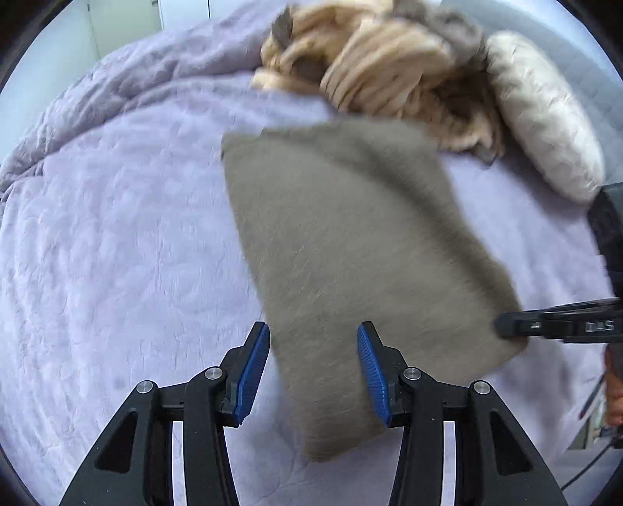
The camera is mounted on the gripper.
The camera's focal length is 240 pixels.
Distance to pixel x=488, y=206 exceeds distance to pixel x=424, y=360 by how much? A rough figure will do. 0.11 m
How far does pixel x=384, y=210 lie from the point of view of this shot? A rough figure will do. 0.20 m
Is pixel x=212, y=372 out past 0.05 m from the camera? yes
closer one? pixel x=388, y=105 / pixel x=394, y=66 pixel x=394, y=66
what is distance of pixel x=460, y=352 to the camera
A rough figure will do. 0.16 m
